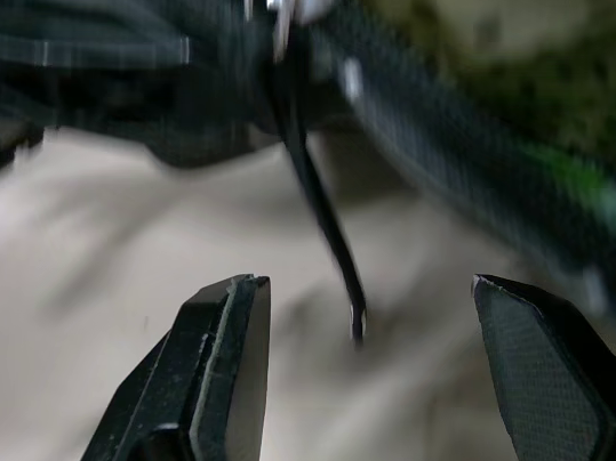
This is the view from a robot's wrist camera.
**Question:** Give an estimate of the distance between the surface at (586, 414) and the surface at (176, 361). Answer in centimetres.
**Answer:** ~5.7 cm.

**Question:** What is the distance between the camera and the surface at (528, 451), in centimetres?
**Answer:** ~7.7 cm.

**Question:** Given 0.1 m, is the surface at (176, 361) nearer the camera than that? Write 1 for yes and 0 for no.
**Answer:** 1

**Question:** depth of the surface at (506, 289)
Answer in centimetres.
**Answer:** ~8.6 cm.

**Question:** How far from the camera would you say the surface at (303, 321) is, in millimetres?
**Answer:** ~141 mm.

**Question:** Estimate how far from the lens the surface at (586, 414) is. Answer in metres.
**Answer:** ~0.059 m.

